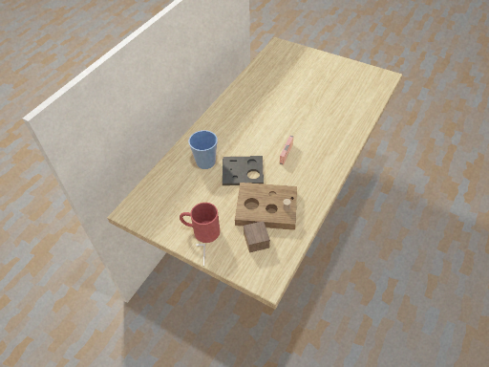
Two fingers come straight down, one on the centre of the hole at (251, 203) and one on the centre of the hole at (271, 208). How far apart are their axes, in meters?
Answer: 0.059 meters
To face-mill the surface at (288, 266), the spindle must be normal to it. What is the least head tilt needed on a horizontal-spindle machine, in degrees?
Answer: 89°
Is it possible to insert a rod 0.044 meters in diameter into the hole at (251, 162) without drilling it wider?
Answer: No
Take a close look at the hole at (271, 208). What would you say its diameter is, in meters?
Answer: 0.034 meters
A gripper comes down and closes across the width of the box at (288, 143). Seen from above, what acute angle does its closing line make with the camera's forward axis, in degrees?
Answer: 68°
